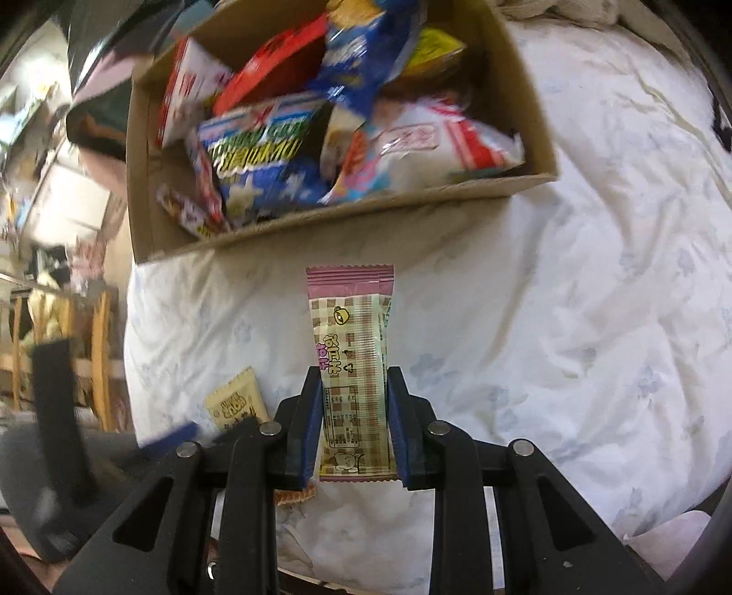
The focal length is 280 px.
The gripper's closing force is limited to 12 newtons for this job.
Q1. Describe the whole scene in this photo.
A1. A black two-fingered gripper is positioned around a checked wrapper with a pinkish-red end, above a white floral cloth. An open cardboard box filled with colorful snack packets sits at the top. A cluttered room with wooden furniture is visible on the left.

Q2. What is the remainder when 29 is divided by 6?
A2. The remainder is 5.

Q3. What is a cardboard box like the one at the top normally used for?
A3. Storing or carrying things.

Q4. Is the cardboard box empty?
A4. No, it holds packets.

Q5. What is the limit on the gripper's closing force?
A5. 12 newtons.

Q6. Which of the cardboard box at [347, 209] and pixel [196, 369] is the camera farther from?
A6. pixel [196, 369]

